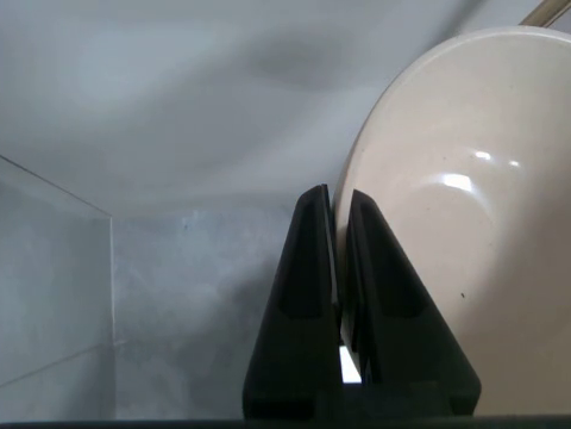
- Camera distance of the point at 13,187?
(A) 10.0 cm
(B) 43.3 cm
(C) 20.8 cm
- B
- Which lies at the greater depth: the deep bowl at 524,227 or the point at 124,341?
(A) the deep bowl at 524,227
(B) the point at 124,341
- B
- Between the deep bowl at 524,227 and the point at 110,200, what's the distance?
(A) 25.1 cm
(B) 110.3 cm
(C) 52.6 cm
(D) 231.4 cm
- C
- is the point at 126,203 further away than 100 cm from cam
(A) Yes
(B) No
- B
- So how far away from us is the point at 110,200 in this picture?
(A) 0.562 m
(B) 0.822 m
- A
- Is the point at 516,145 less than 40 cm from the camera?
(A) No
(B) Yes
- B
